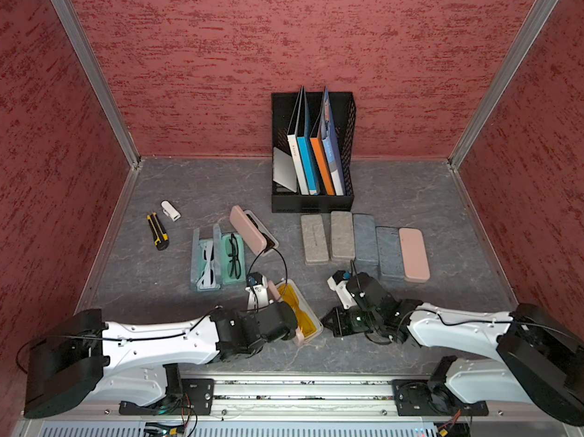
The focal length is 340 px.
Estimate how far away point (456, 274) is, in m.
0.954
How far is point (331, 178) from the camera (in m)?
0.965
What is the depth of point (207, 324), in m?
0.562
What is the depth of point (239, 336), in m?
0.582
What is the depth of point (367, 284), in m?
0.691
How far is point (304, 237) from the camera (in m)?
0.990
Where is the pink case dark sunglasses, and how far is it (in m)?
(262, 243), 0.926 m
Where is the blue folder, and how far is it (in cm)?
(337, 170), 94.7 cm
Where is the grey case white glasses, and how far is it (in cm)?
(206, 253), 96.1 cm
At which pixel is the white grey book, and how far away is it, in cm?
(285, 171), 111.4 cm
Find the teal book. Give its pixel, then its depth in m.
(310, 171), 0.949 m
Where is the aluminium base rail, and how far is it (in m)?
(413, 398), 0.751 m
